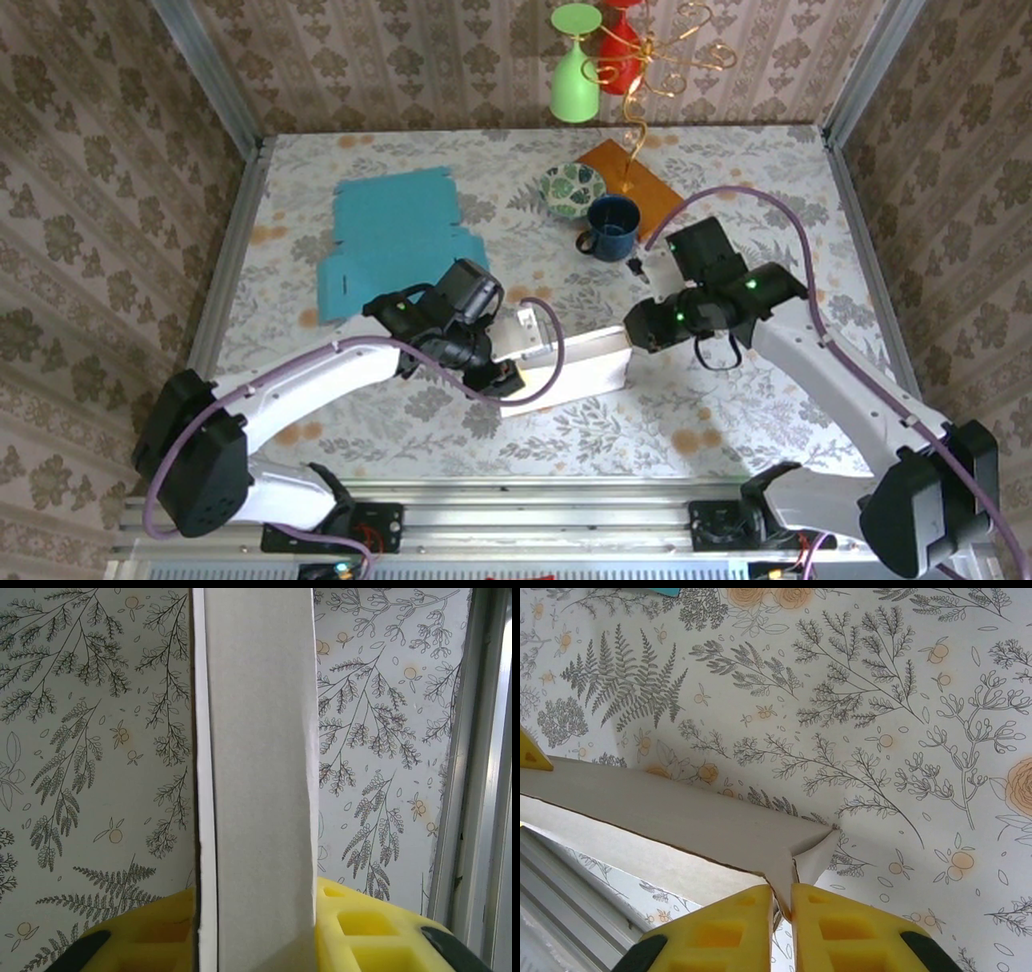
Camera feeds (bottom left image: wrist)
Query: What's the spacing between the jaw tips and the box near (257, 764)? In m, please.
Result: 0.046 m
